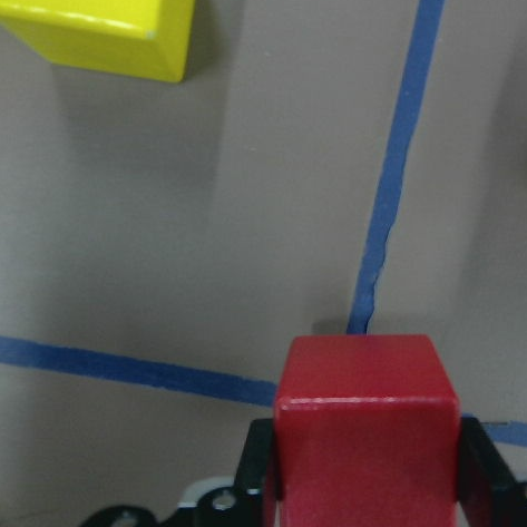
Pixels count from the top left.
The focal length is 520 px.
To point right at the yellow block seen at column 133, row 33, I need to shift 3 inches to the left and 5 inches up.
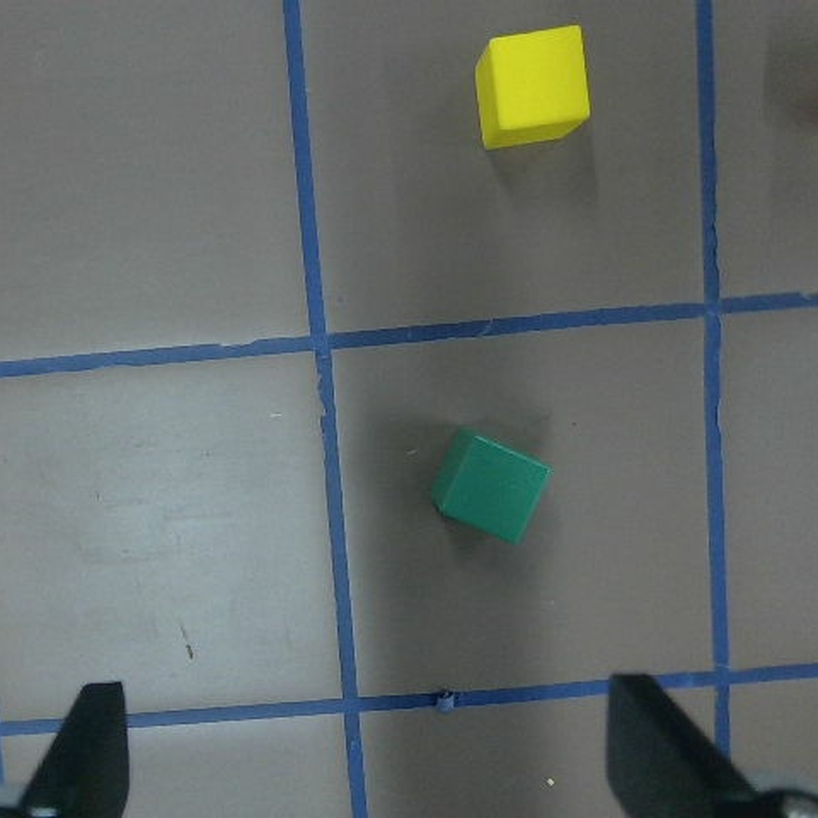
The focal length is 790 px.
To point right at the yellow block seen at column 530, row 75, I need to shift 4 inches to the right and 8 inches up.
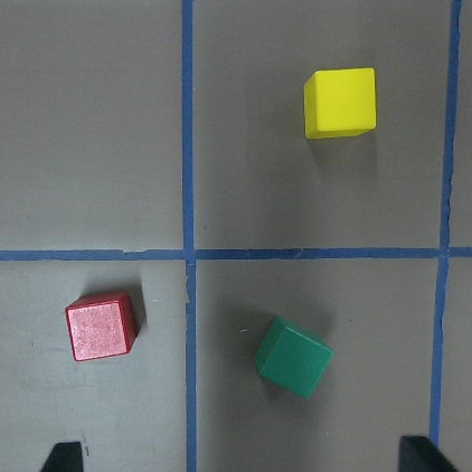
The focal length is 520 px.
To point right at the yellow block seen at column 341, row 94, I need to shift 4 inches to the right and 7 inches up.
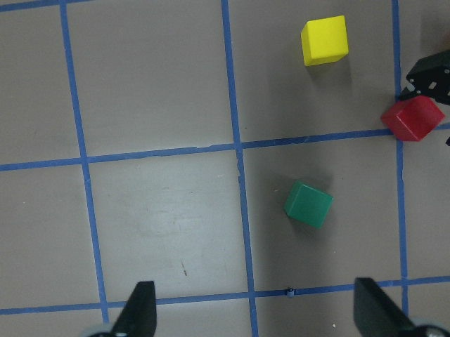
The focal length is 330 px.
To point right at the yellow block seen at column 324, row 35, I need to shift 4 inches to the right and 8 inches up.
